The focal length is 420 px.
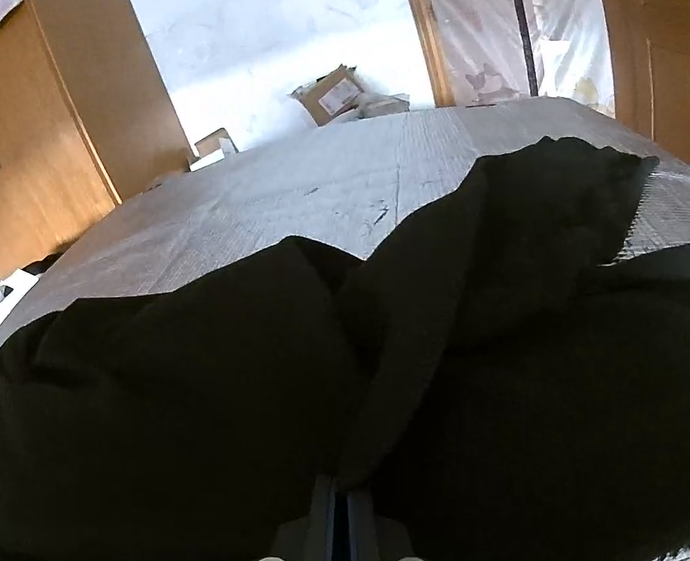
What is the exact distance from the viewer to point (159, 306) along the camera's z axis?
18.6 cm

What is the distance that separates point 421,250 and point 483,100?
1.722 m

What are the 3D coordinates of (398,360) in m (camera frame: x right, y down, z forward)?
(0.016, 0.024, 0.120)

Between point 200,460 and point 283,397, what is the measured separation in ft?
0.118

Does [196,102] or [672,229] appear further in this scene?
[196,102]

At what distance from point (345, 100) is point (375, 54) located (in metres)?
0.240

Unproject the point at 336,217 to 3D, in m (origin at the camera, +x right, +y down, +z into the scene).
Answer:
(-0.006, -0.047, 0.303)

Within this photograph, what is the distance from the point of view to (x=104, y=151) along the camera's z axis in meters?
1.047

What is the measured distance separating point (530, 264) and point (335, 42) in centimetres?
141.9

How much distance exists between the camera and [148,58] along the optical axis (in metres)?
1.306

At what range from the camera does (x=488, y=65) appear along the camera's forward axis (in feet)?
4.932

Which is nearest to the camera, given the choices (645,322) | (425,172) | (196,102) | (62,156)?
(645,322)

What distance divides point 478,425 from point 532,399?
0.065 ft

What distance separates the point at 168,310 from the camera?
179 millimetres

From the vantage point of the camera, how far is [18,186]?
1027mm

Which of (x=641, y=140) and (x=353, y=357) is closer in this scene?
(x=353, y=357)

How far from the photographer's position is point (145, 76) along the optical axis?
1283 mm

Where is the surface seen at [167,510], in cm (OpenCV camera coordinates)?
(-5.9, 7.2, 10.9)

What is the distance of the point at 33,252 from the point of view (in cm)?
117.3

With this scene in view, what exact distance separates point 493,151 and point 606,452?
325mm

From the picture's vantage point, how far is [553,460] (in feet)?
0.318

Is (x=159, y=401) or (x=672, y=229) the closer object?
(x=159, y=401)

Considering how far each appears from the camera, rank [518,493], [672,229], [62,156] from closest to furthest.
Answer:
[518,493], [672,229], [62,156]
